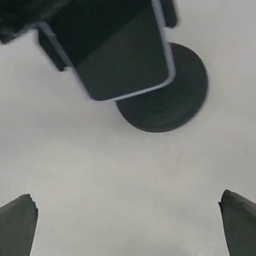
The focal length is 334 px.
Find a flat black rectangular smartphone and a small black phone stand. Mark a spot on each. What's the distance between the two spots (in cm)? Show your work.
Flat black rectangular smartphone: pixel (122, 45), depth ≈ 22.4 cm
Small black phone stand: pixel (169, 98), depth ≈ 37.4 cm
Difference in the image plane ≈ 4.9 cm
Depth difference = 37.4 − 22.4 = 15.0 cm
Distance = √(difference in the image plane² + depth difference²) = √(4.9² + 15.0²) = 15.8 cm
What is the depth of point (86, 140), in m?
0.410
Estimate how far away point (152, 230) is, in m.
0.355
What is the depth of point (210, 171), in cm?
35.7
